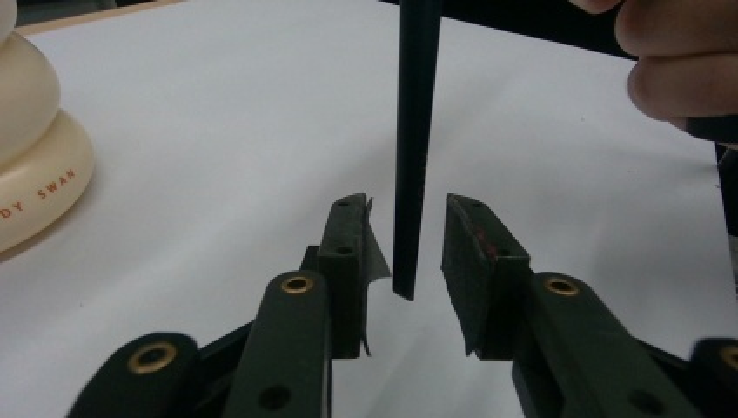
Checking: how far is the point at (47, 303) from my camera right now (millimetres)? The depth is 133 millimetres.
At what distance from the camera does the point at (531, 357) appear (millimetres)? Estimated at 68 millimetres.
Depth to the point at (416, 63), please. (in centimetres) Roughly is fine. It's about 6 centimetres away.
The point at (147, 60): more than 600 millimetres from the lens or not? no
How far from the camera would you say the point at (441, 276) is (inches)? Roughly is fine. Its depth is about 6 inches.
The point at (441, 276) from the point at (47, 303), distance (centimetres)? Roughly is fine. Looks like 15 centimetres.
